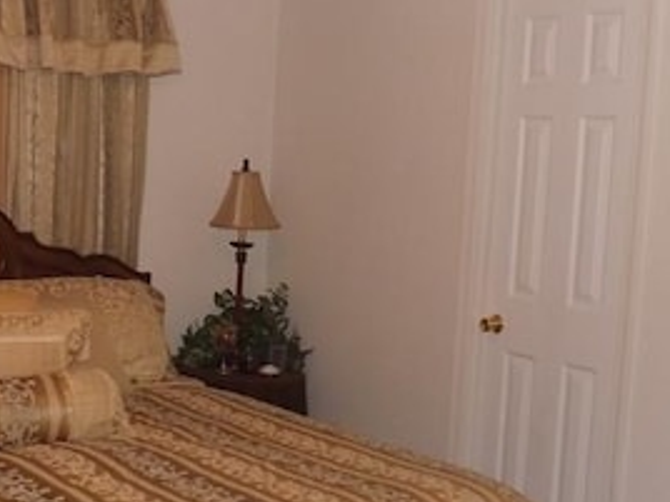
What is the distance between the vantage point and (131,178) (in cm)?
439

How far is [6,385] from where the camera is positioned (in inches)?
115

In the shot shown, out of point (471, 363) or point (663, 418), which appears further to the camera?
point (471, 363)

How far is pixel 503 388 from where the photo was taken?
148 inches

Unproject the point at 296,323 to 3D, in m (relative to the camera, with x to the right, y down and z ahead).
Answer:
(-0.16, 0.30, 4.67)

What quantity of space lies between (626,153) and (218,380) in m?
1.71

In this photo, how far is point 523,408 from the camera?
3.67 meters

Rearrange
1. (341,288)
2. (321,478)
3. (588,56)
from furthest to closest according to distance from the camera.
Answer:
(341,288) → (588,56) → (321,478)

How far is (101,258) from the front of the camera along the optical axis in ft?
13.9

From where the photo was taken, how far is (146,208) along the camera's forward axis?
14.8 ft

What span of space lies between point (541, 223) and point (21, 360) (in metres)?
1.63

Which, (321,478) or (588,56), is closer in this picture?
(321,478)

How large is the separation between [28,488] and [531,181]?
6.13 feet

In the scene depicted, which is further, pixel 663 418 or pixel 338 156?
pixel 338 156

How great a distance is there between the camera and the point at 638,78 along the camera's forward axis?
10.8ft

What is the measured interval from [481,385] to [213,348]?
3.70 feet

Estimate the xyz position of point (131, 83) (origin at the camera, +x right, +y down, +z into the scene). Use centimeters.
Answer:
(-76, -62, 436)

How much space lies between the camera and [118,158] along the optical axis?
436cm

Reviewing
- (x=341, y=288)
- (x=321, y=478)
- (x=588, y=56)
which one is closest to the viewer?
(x=321, y=478)

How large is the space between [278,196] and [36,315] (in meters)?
1.75

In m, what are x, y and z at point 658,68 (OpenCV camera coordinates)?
(0.90, -0.50, 3.22)

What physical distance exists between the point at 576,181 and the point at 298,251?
1.46 meters

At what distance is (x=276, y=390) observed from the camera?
4.29 m
